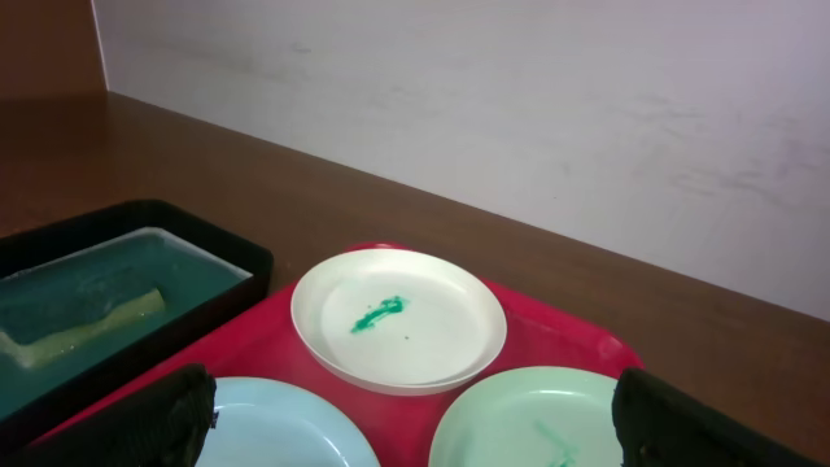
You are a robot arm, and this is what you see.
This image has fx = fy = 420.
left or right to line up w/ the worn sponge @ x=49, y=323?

Left.

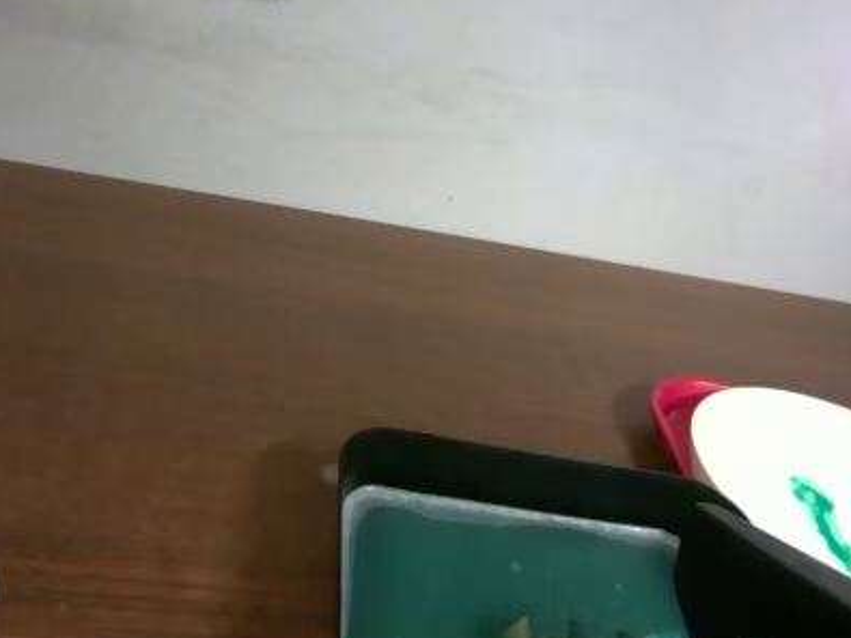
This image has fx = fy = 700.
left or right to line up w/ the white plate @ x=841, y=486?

Right.

